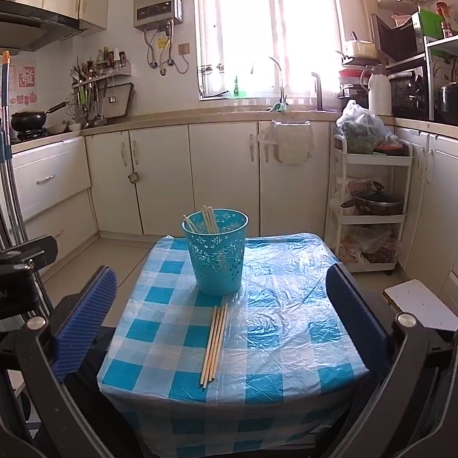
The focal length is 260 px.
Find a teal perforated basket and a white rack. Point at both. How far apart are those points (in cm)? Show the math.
Teal perforated basket: at (215, 255), depth ≈ 48.5 cm
White rack: at (339, 177), depth ≈ 111.5 cm
Gap in the image plane ≈ 59.4 cm
Depth gap = 111.5 - 48.5 = 63.0 cm
Straight-line distance = √(gap in the image plane² + depth gap²) = √(59.4² + 63.0²) = 86.6 cm
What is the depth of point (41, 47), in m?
1.37
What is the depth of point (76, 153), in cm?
139.3
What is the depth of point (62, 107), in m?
1.37
